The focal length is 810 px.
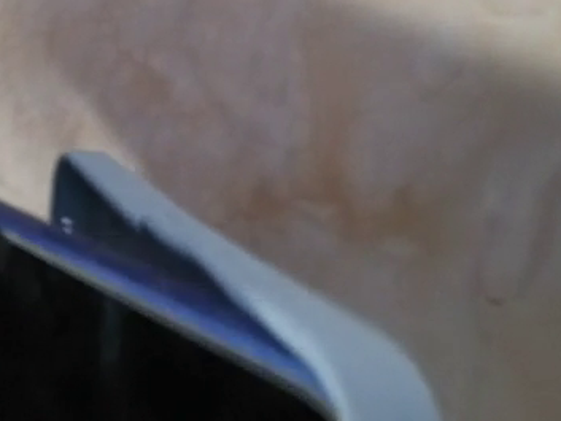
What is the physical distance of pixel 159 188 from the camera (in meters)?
0.279

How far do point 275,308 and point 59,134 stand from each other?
29.2 centimetres

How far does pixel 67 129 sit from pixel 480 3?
9.07 inches

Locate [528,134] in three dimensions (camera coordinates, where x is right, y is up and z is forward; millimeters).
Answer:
(50, 15, 160)

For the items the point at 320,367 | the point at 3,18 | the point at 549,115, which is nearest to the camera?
the point at 320,367

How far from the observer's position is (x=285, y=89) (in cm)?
22.8

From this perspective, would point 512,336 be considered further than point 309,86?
No

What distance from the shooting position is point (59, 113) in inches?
14.46

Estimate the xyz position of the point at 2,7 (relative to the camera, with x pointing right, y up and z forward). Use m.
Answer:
(-0.174, 0.128, 0.480)

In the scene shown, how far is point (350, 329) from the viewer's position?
9.1 centimetres

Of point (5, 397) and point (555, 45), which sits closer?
point (5, 397)

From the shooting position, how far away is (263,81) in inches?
9.35

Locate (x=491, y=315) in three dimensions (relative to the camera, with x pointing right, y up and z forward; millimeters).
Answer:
(43, -21, 162)

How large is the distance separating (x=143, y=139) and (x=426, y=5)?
0.454 feet

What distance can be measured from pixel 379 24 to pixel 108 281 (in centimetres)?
11.9

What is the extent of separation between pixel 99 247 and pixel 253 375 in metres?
0.040

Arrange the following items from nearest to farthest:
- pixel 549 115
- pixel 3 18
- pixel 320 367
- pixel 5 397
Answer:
pixel 320 367
pixel 5 397
pixel 549 115
pixel 3 18

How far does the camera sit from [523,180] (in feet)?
0.525

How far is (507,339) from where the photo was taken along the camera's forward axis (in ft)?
0.518

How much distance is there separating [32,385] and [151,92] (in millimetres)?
187

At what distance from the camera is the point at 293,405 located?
85 millimetres

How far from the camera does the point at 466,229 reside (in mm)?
170
